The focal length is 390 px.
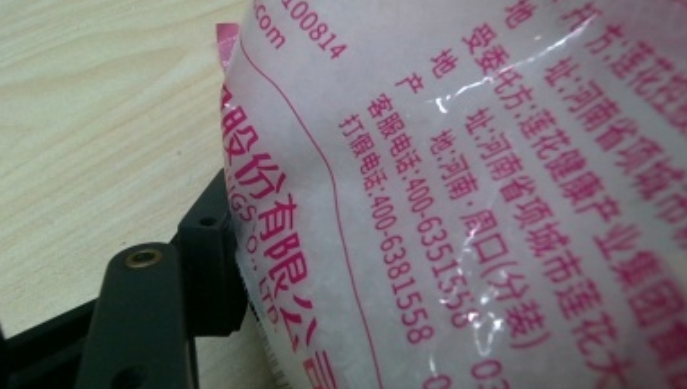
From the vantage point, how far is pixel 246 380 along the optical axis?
3.59 inches

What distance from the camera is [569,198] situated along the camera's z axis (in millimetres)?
48

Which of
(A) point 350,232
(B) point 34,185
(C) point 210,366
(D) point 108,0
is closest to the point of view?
(A) point 350,232

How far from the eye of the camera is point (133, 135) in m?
0.122

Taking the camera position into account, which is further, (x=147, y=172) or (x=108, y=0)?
(x=108, y=0)

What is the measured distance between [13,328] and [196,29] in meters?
0.111

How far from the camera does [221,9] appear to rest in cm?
15.0

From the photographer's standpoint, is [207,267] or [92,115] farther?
[92,115]

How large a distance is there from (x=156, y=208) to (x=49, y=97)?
0.200 ft

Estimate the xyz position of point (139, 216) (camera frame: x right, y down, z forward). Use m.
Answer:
(-0.058, 0.006, 0.110)

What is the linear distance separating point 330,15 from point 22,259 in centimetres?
10.5

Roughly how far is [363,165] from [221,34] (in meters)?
0.101

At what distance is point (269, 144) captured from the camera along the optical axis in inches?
2.65

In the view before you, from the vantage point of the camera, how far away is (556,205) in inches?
1.92

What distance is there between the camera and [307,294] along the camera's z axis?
0.063 meters

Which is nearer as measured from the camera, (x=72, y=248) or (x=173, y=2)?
(x=72, y=248)

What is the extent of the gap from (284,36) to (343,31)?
0.035 feet

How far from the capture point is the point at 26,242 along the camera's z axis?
105mm

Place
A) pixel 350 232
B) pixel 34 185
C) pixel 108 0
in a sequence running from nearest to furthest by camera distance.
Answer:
pixel 350 232 < pixel 34 185 < pixel 108 0

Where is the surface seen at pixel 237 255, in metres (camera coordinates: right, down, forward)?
(-0.020, 0.012, 0.074)

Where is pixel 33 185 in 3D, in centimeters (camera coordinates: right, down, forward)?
(-9.2, -0.3, 11.3)

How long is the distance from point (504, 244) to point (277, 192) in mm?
37

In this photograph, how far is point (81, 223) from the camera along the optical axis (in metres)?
0.108
